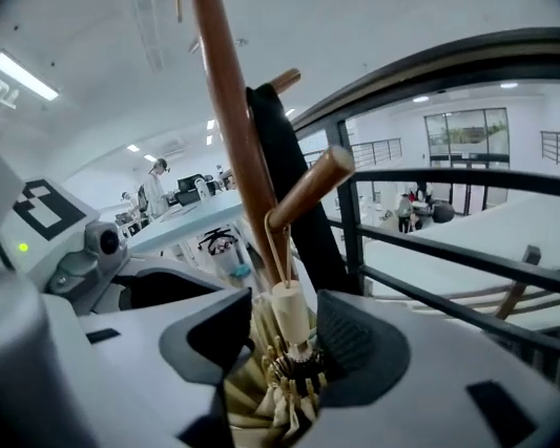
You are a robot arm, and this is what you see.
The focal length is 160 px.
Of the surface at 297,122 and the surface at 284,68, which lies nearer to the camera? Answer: the surface at 297,122
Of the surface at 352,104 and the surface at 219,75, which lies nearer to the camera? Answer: the surface at 219,75
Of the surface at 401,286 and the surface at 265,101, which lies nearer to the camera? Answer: the surface at 265,101
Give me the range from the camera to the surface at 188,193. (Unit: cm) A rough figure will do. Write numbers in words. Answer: one hundred sixty-seven centimetres
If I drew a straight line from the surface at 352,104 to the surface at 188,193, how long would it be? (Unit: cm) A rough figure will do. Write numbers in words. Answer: one hundred eighty-five centimetres
